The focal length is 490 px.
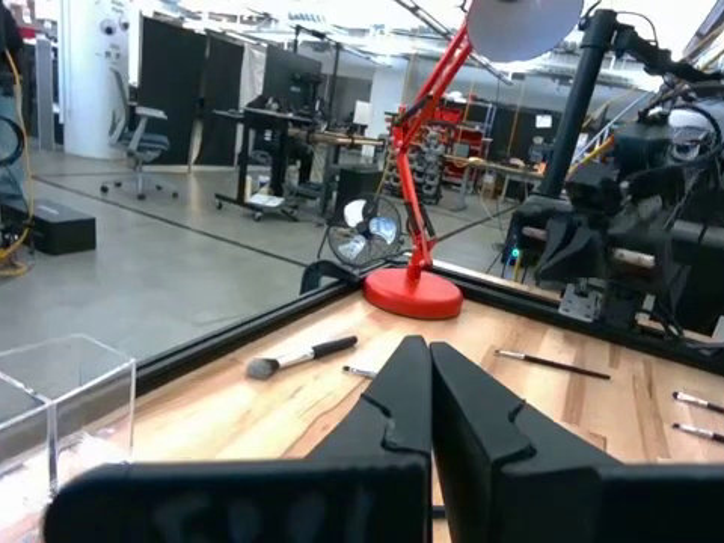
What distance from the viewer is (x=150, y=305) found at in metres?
2.139

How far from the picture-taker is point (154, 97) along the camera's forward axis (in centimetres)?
387.9

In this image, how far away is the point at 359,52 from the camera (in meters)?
4.415

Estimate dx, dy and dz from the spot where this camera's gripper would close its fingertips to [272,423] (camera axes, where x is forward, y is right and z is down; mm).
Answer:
(236, -79, 86)

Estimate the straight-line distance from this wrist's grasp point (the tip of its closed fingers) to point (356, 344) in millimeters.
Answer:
356

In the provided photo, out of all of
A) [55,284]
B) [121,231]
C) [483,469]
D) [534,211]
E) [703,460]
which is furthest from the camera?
[121,231]

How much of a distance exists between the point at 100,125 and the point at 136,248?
6.969 feet

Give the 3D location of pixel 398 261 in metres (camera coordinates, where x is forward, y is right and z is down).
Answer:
(0.683, 0.052, -0.013)

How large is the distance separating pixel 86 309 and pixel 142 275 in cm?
39.6

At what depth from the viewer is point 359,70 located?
4.502 metres

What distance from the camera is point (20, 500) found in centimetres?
26.5

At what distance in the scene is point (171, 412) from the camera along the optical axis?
34.3 cm

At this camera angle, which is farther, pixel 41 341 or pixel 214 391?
pixel 41 341

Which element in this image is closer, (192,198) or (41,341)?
(41,341)

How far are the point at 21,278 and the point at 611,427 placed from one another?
8.134ft

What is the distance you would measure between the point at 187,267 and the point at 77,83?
8.451ft

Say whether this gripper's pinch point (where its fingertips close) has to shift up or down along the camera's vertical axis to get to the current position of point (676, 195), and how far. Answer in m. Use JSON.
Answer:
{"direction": "up", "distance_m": 0.096}

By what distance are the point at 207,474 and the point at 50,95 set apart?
507.7cm

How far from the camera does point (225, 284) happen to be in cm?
242.8

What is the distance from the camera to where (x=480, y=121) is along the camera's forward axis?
406.9 centimetres

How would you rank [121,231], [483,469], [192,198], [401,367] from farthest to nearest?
1. [192,198]
2. [121,231]
3. [401,367]
4. [483,469]

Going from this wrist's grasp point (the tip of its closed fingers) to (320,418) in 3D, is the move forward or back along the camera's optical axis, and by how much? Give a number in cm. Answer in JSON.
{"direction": "forward", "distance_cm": 24.7}

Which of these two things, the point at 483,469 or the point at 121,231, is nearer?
the point at 483,469

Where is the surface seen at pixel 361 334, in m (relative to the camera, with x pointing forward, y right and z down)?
(0.480, 0.000, 0.061)

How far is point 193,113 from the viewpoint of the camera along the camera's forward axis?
163.12 inches

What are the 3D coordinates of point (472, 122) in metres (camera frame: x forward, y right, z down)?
(4.069, 0.935, -1.248)

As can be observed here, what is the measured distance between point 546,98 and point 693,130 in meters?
3.810
